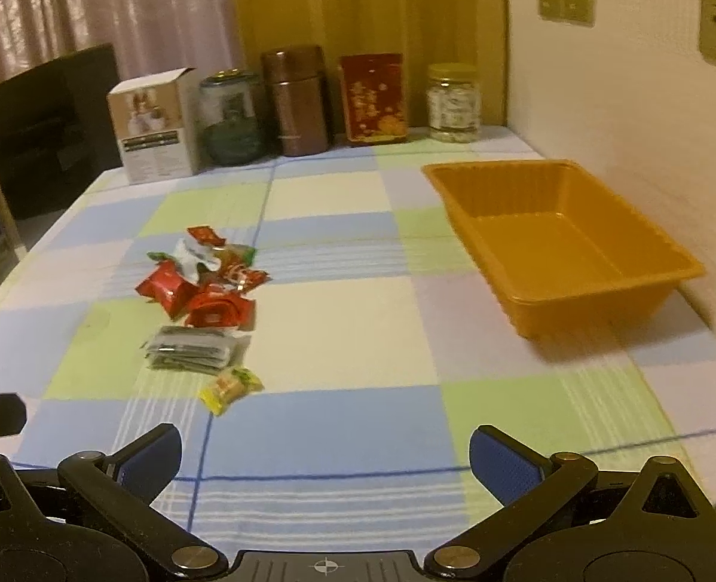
The camera depth at the point at (697, 434) is 26 cm.
The camera depth at the point at (642, 241) is 40 cm.
Of the point at (611, 129) and the point at (92, 81), the more distant from the viewpoint is the point at (92, 81).
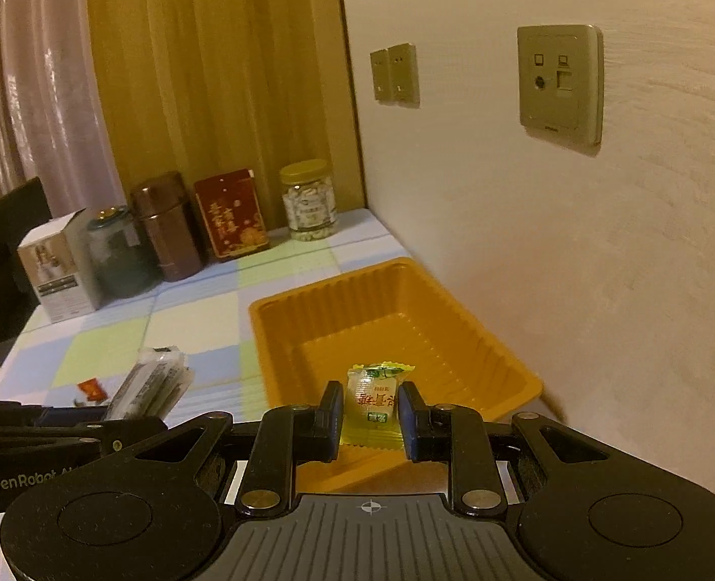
The camera depth at the point at (467, 45) is 30 cm.
The camera depth at the point at (366, 192) is 82 cm.
Of the point at (136, 69) and the point at (180, 409), the more distant from the viewpoint is the point at (136, 69).
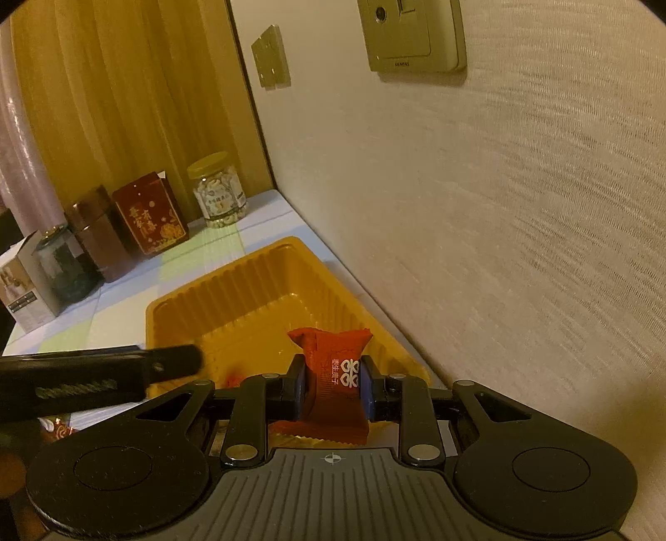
The camera depth at the point at (322, 225) is 47 cm.
The camera depth at the point at (239, 271) is 37 cm.
Of the point at (452, 90) and the point at (153, 206), the more distant from the viewpoint is the point at (153, 206).
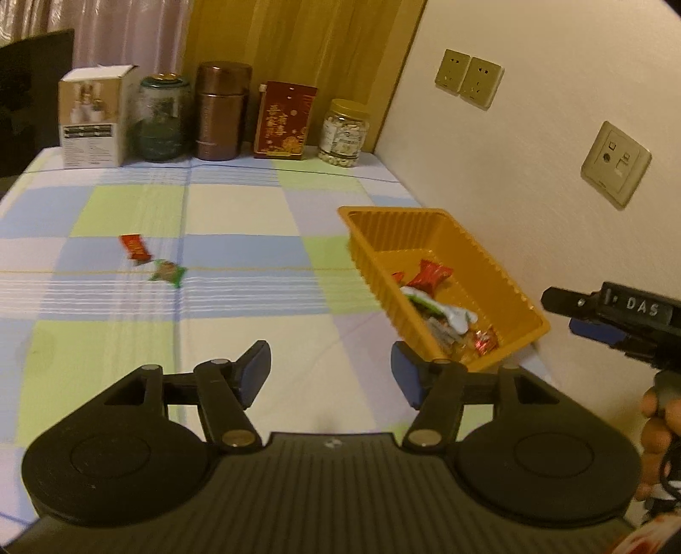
The camera depth at the point at (170, 112) is 49 cm.
The camera depth at the point at (522, 194) is 43 cm.
Of the point at (222, 428) and the point at (448, 297), the more distant from the viewpoint is the point at (448, 297).
